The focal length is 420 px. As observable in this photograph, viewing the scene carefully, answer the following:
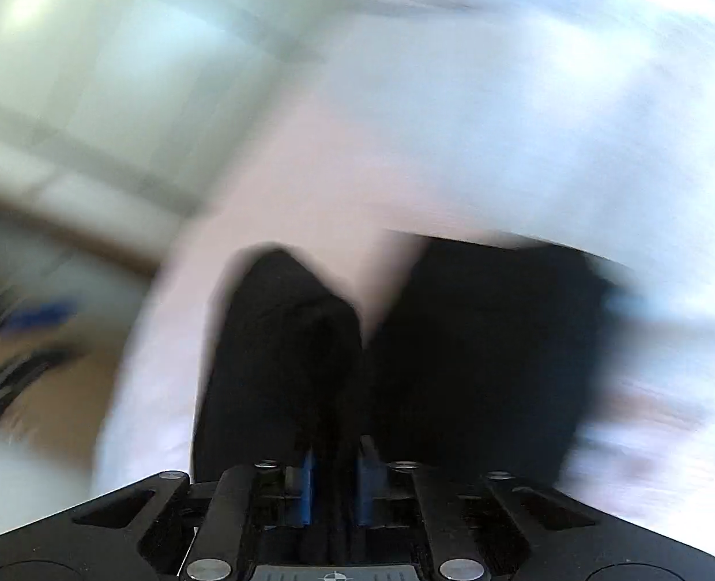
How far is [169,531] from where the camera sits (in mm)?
65

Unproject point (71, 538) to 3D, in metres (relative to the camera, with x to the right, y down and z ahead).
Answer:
(-0.048, 0.040, 0.051)

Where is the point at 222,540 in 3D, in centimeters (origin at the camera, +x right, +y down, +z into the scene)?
(-2.2, 4.1, 5.9)

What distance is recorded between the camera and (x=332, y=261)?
0.344 m

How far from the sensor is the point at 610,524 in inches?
2.32

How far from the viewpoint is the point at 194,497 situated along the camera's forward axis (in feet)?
0.254

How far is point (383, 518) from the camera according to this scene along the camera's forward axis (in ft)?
0.280

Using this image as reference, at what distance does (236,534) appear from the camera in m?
0.061

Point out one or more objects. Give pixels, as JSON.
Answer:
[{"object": "black garment", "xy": [289, 359]}]

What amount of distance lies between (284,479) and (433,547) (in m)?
0.045

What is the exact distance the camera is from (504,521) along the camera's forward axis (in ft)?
0.223

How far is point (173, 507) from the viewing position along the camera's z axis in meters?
0.070
